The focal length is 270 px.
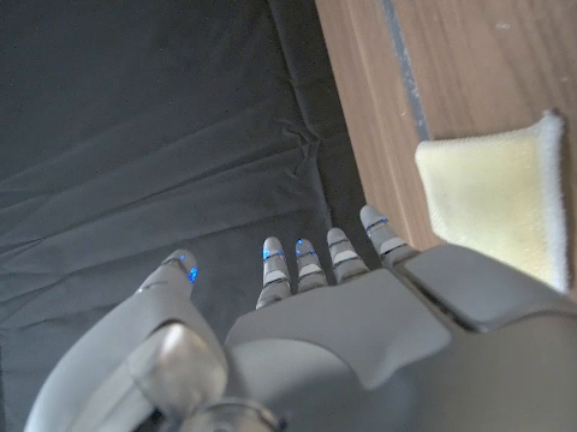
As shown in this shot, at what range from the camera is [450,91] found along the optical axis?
0.197 metres

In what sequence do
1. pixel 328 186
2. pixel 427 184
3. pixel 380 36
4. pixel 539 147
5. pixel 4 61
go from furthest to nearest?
pixel 4 61 > pixel 328 186 > pixel 380 36 > pixel 427 184 > pixel 539 147

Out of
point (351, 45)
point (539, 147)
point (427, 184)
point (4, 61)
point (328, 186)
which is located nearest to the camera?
point (539, 147)

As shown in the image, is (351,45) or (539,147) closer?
(539,147)

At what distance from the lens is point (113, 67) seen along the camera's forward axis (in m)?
0.574

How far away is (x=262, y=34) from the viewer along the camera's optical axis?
54.7 centimetres

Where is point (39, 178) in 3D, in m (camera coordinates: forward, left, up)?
(0.571, 0.572, 0.080)

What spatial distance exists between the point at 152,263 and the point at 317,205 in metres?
0.351

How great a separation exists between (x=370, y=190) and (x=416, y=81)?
0.763ft

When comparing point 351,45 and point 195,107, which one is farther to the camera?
point 195,107

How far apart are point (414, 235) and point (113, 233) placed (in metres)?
0.559

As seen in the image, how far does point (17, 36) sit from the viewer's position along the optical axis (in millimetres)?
608

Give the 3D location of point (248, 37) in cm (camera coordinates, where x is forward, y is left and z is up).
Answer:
(54.9, 8.5, 33.4)

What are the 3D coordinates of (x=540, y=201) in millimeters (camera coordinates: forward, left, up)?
(136, -117, 6)

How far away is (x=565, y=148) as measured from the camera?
128mm

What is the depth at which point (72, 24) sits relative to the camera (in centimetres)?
59.4

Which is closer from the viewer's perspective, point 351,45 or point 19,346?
point 351,45

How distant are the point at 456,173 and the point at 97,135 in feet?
2.195

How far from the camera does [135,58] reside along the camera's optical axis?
571 millimetres

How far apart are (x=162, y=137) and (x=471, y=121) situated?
0.537 meters

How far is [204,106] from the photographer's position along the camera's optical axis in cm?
54.4

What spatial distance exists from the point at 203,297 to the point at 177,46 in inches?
19.27

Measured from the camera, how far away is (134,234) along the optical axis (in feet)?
1.751
